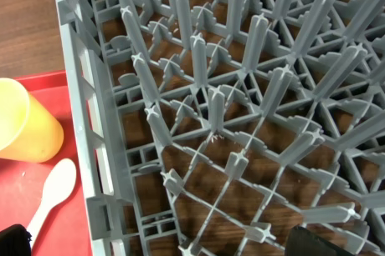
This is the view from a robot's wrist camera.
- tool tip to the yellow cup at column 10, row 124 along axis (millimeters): 208
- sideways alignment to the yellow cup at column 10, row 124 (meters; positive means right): -0.165
